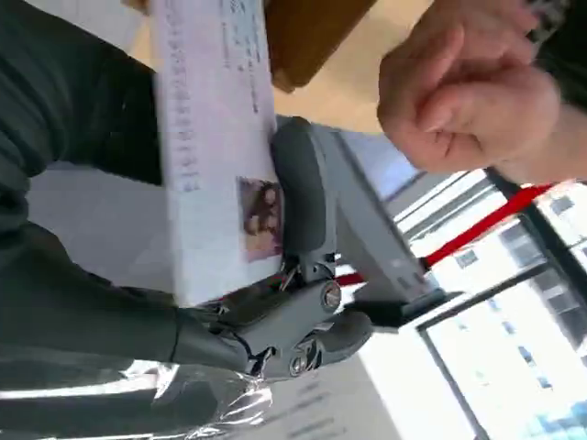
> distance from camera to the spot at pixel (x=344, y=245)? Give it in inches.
Around 51.6in.
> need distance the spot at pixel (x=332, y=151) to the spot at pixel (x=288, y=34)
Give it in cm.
About 130.2cm, straight-line.
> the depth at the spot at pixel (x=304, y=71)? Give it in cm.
I'd estimate 23.5cm.
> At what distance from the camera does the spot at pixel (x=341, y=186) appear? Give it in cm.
The camera is 140.2cm from the spot at pixel (x=341, y=186).
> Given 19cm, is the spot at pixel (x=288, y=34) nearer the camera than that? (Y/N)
N
